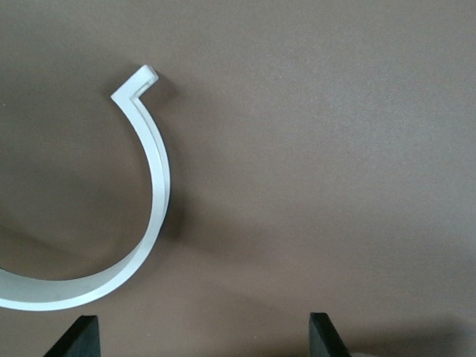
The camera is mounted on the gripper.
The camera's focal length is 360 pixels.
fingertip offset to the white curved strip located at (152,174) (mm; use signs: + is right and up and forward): -33, 66, 47
